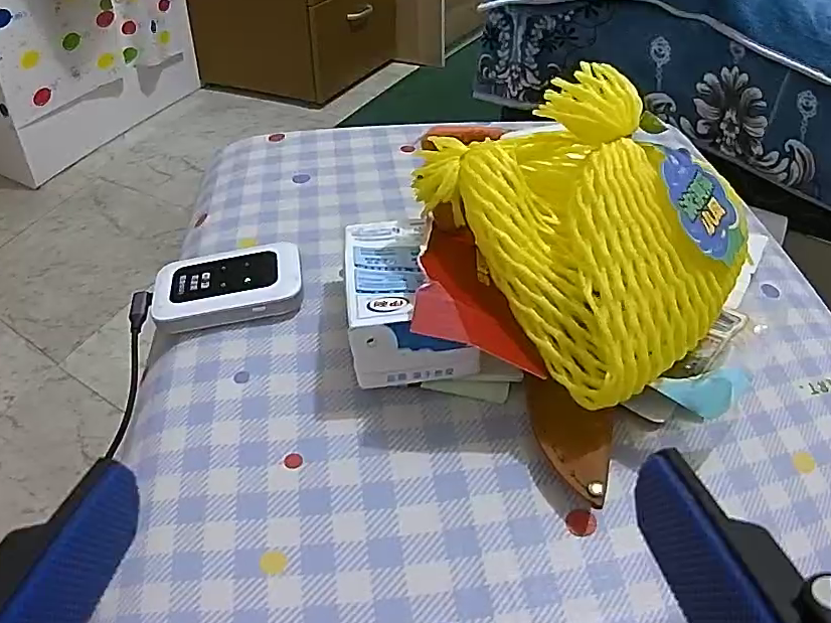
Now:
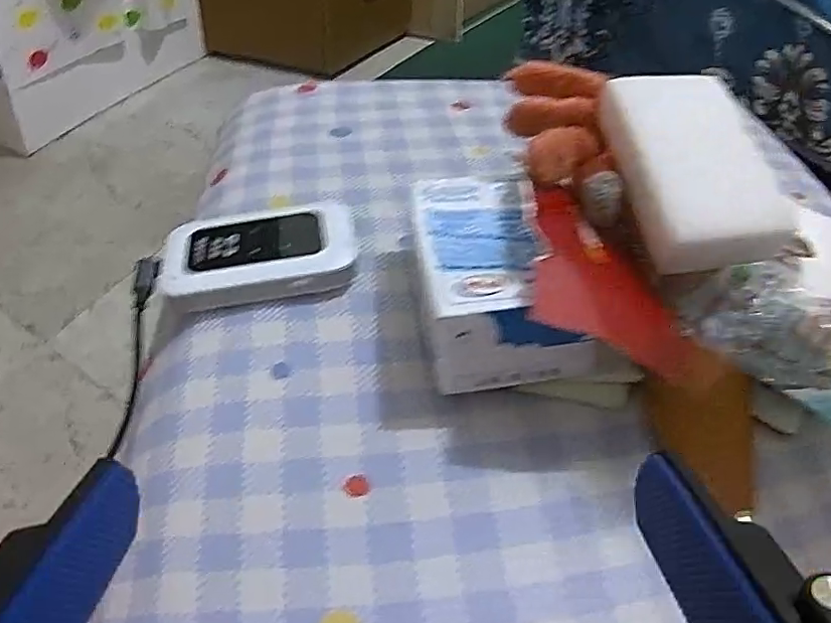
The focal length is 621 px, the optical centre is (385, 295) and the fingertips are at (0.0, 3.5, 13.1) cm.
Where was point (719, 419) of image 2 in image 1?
[585, 410]
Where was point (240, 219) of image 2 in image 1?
[214, 258]
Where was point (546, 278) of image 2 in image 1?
[426, 300]
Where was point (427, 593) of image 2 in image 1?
[338, 538]
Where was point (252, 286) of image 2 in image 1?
[221, 312]
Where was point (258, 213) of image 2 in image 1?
[228, 253]
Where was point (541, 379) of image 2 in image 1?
[438, 378]
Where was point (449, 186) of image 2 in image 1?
[375, 228]
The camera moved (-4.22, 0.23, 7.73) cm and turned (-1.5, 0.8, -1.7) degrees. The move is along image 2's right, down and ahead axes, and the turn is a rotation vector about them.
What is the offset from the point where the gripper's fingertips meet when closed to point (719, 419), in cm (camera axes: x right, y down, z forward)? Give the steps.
In image 1: (585, 410)
Lens distortion: too large to triangulate
Depth by eye ≈ 22.5 cm
Right of the camera ≈ 13.7 cm
Down from the camera ≈ 5.1 cm
Offset = (right, down, depth) − fingertips = (13.7, 5.1, 22.5) − (0.0, 3.5, 13.1) = (13.7, 1.6, 9.4) cm
Would the fingertips close on that exact spot? no
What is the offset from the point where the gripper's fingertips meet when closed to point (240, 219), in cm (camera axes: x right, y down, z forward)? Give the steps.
In image 1: (214, 258)
Lens distortion: too large to triangulate
Depth by eye ≈ 32.3 cm
Right of the camera ≈ -7.7 cm
Down from the camera ≈ -4.0 cm
Offset = (right, down, depth) − fingertips = (-7.7, -4.0, 32.3) − (0.0, 3.5, 13.1) = (-7.7, -7.5, 19.2) cm
Would the fingertips close on that exact spot? no
